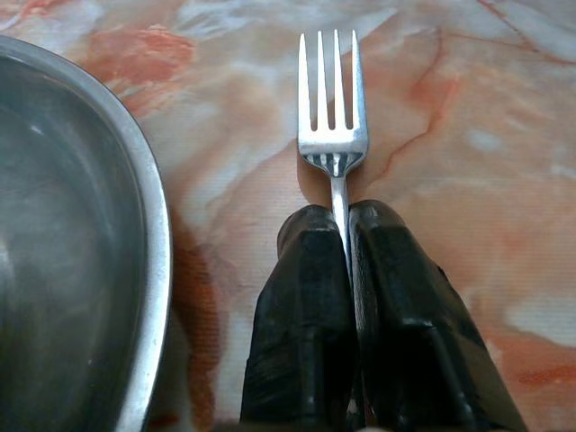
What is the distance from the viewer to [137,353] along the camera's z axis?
6.9cm

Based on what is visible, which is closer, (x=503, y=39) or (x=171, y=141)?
(x=171, y=141)

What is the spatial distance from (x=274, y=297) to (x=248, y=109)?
0.305ft

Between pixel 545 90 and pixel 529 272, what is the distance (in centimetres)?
8.8

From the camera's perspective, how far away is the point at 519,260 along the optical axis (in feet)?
0.347

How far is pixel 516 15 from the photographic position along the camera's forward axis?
17.8cm

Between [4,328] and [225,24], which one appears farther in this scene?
[225,24]

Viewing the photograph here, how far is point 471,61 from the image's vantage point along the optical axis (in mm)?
158

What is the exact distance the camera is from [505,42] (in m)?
0.165

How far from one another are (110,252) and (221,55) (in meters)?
0.103

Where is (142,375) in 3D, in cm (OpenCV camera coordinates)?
(-2.6, 3.0, 6.6)

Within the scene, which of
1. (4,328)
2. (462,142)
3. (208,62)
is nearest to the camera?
(4,328)

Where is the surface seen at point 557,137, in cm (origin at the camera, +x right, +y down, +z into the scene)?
(10.0, -2.8, 13.3)

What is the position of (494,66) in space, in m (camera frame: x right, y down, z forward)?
(0.091, -0.064, 0.156)

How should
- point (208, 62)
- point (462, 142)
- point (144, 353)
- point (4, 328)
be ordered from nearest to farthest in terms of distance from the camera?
1. point (144, 353)
2. point (4, 328)
3. point (462, 142)
4. point (208, 62)

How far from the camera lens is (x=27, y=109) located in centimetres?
11.6

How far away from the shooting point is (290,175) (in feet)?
0.400

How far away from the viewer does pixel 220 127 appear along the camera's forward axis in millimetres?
136

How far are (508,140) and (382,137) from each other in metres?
0.047

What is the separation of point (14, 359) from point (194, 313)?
4.8 cm

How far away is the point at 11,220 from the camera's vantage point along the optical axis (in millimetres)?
113

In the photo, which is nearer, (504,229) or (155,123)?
(504,229)

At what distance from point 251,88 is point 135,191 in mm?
78
